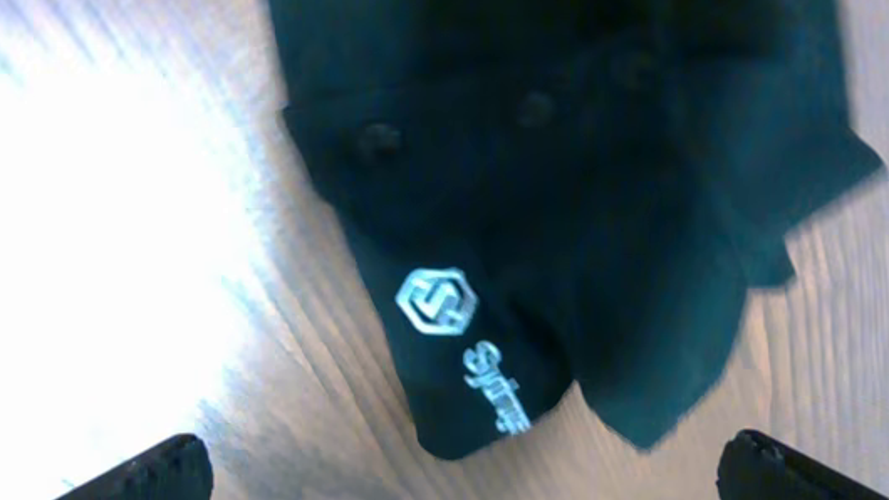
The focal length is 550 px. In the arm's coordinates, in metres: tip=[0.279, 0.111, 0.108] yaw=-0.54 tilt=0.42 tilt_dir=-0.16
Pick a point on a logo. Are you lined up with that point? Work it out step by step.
Logo: at (435, 299)
Going straight down, the gripper lands at: (341, 270)
Error right in the image ≈ 0.023 m
Error up in the image ≈ -0.001 m
Image right, in the arm's axes = (cos(yaw), sin(yaw)) = (cos(-0.54), sin(-0.54)) = (0.858, -0.514)
Image up, in the arm's axes = (-sin(yaw), cos(yaw)) = (0.514, 0.858)
Move = error right × image right + error up × image up = 0.023 × (0.858, -0.514) + (-0.001) × (0.514, 0.858) = (0.019, -0.013) m
Target = tip + move = (0.279, 0.111) + (0.019, -0.013) = (0.298, 0.098) m
Distance to move = √(0.019² + (-0.013)²) = 0.023 m
Lined up (within 0.02 m)? 0.023 ≥ 0.02, so no
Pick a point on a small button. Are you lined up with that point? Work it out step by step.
Small button: at (379, 136)
Going straight down, the gripper lands at: (341, 270)
Error right in the image ≈ 0.010 m
Error up in the image ≈ 0.048 m
Image right, in the arm's axes = (cos(yaw), sin(yaw)) = (cos(-0.54), sin(-0.54)) = (0.858, -0.514)
Image up, in the arm's axes = (-sin(yaw), cos(yaw)) = (0.514, 0.858)
Move = error right × image right + error up × image up = 0.010 × (0.858, -0.514) + 0.048 × (0.514, 0.858) = (0.033, 0.036) m
Target = tip + move = (0.279, 0.111) + (0.033, 0.036) = (0.312, 0.147) m
Distance to move = √(0.033² + 0.036²) = 0.049 m
Lined up (within 0.02 m)? 0.049 ≥ 0.02, so no
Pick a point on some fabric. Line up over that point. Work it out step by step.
Fabric: at (569, 178)
Going straight down, the gripper lands at: (341, 270)
Error right in the image ≈ 0.069 m
Error up in the image ≈ 0.034 m
Image right, in the arm's axes = (cos(yaw), sin(yaw)) = (cos(-0.54), sin(-0.54)) = (0.858, -0.514)
Image up, in the arm's axes = (-sin(yaw), cos(yaw)) = (0.514, 0.858)
Move = error right × image right + error up × image up = 0.069 × (0.858, -0.514) + 0.034 × (0.514, 0.858) = (0.077, -0.006) m
Target = tip + move = (0.279, 0.111) + (0.077, -0.006) = (0.356, 0.105) m
Distance to move = √(0.077² + (-0.006)²) = 0.077 m
Lined up before the move (within 0.02 m)? 0.077 ≥ 0.02, so no
